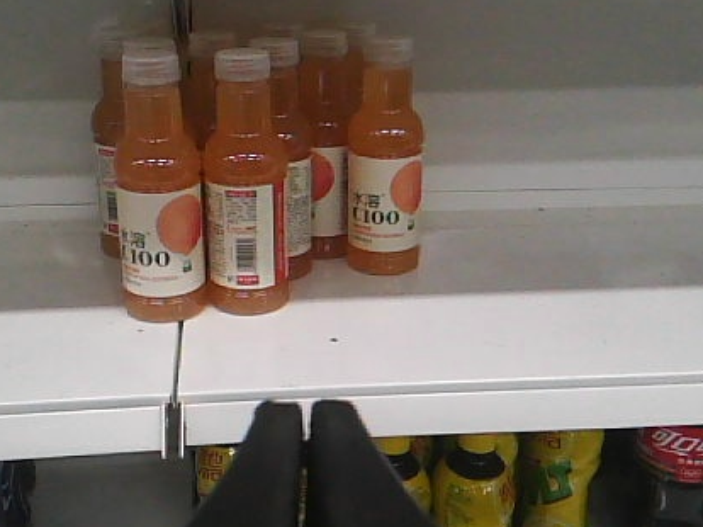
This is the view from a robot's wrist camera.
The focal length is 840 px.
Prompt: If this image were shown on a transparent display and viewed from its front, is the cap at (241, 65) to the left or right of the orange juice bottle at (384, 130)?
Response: Left

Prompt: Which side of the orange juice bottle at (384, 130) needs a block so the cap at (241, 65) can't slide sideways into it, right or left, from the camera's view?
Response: Left

